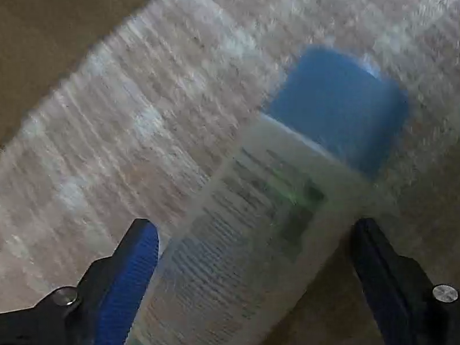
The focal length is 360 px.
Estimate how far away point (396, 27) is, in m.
0.131
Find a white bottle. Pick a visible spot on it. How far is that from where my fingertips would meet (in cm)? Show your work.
Where the fingertips would meet: at (254, 222), depth ≈ 13.1 cm
White bottle: at (261, 230), depth ≈ 10.0 cm
Ahead = object depth - fingertip depth = 10.0 - 13.1 = -3.1 cm
Right of the fingertips ≈ 0.2 cm
Down from the fingertips ≈ -0.6 cm
Distance = sqrt(ahead^2 + right^2 + down^2) = sqrt((-3.1)^2 + 0.2^2 + (-0.6)^2) = 3.2 cm
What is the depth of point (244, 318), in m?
0.099
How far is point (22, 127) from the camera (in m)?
0.148
